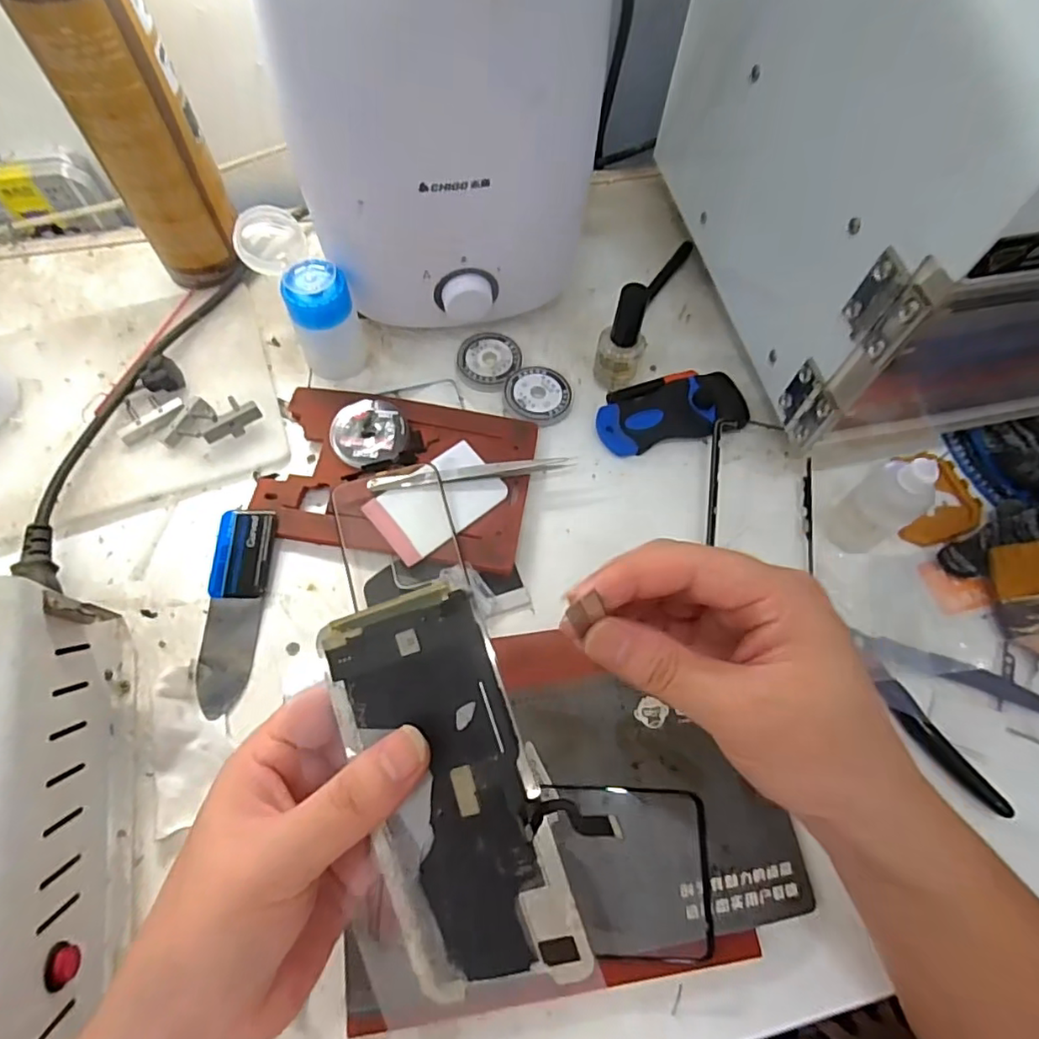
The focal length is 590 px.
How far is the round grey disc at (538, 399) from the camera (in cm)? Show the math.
Edges: (503, 396), (573, 396)
Physical size: about 4.9 cm
Apparent size = 573 - 503 = 70 px
Distance from the camera = focal length * physical size / apparent size = 590 * 4.9 / 70 = 41.3 cm
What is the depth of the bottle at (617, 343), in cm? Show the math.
Edges: (640, 283), (606, 392)
Physical size: about 7.6 cm
Apparent size = sqrt((640 - 606)^2 + (392 - 283)^2) = 114 px
Distance from the camera = focal length * physical size / apparent size = 590 * 7.6 / 114 = 39.3 cm
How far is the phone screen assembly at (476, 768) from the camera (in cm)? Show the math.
Edges: (418, 588), (533, 968)
Physical size: about 13.8 cm
Apparent size = sqrt((533 - 418)^2 + (968 - 588)^2) = 397 px
Distance from the camera = focal length * physical size / apparent size = 590 * 13.8 / 397 = 20.5 cm
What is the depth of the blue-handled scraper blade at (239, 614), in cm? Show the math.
Edges: (250, 510), (216, 720)
Physical size: about 12.4 cm
Apparent size = sqrt((250 - 216)^2 + (720 - 510)^2) = 213 px
Distance from the camera = focal length * physical size / apparent size = 590 * 12.4 / 213 = 34.3 cm
